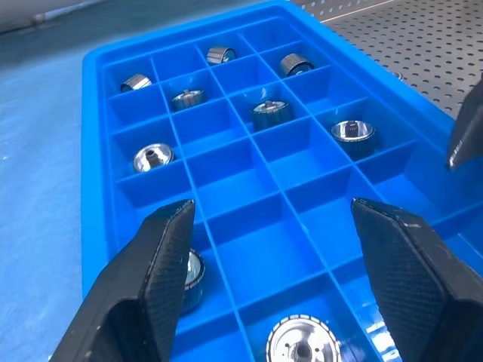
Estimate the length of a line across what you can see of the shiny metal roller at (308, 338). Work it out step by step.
Actual size ≈ 3.1 cm
Endpoints: (269, 338), (334, 338)
Size in pixels = 334 − 269 = 65 px
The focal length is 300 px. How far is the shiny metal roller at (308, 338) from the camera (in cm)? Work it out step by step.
Depth = focal length × actual size ÷ size in pixels = 300 × 3.1 ÷ 65 = 14.3 cm
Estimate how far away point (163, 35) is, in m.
0.31
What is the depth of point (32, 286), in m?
0.20
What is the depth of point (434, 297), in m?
0.06
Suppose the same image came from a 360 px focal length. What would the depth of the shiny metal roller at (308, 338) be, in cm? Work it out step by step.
Depth = focal length × actual size ÷ size in pixels = 360 × 3.1 ÷ 65 = 17.2 cm
